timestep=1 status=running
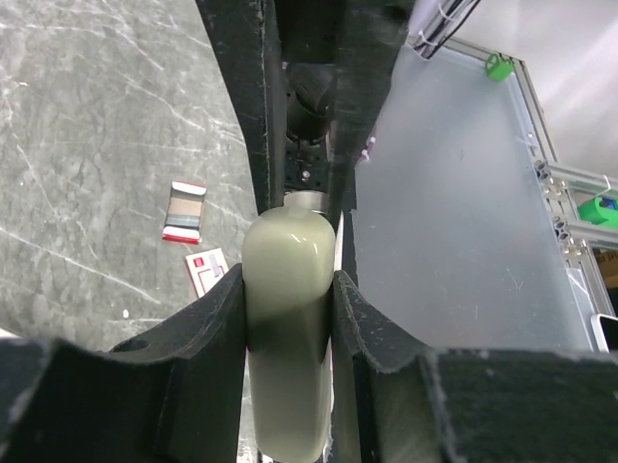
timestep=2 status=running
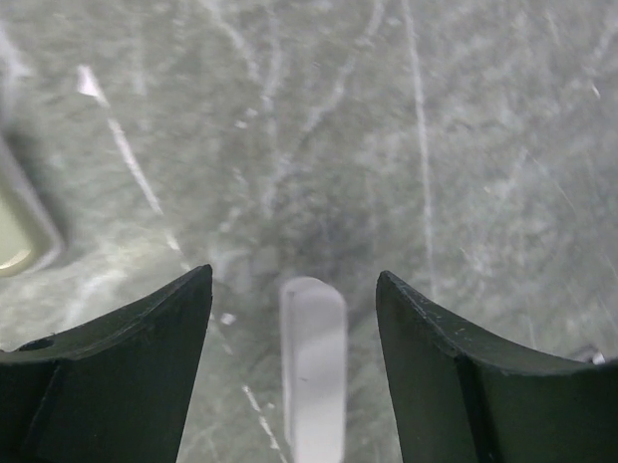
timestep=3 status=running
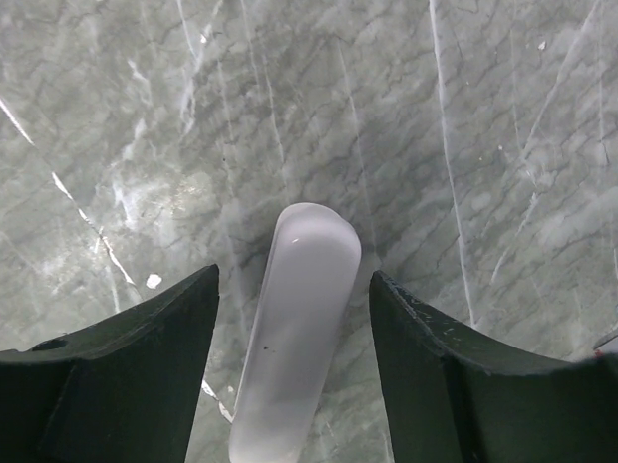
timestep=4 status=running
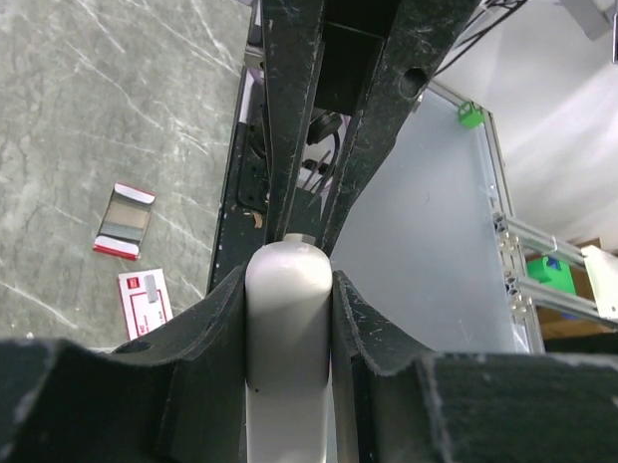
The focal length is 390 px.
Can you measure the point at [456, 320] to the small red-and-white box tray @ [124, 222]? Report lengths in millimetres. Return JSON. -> {"answer_mm": 457}
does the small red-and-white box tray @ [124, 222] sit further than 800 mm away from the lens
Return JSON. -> {"answer": false}
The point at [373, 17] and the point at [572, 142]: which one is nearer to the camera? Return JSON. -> {"answer": "point at [373, 17]"}
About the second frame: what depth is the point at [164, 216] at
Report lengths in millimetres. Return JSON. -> {"answer_mm": 234}
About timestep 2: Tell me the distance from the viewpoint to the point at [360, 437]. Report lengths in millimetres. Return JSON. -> {"answer_mm": 253}
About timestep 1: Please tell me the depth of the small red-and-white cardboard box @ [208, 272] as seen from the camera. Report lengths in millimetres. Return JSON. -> {"answer_mm": 410}
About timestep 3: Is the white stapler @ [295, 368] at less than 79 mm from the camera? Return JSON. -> {"answer": false}
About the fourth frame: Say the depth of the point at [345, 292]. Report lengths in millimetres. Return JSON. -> {"answer_mm": 119}
